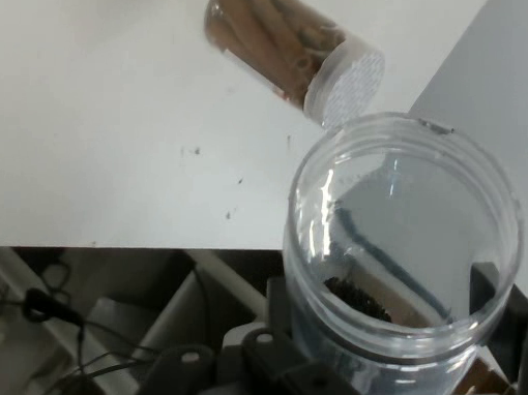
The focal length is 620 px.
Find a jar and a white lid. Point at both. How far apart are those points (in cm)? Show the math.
Jar: pixel (319, 66), depth ~ 41.0 cm
White lid: pixel (346, 82), depth ~ 41.1 cm
Offset in the image plane ~ 2.0 cm
Depth offset = 41.1 - 41.0 = 0.1 cm
Distance = sqrt(offset in the image plane**2 + depth offset**2) = sqrt(2.0**2 + 0.1**2) = 2.0 cm
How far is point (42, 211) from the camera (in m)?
0.45
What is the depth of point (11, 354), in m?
1.43
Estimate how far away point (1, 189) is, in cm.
41.1
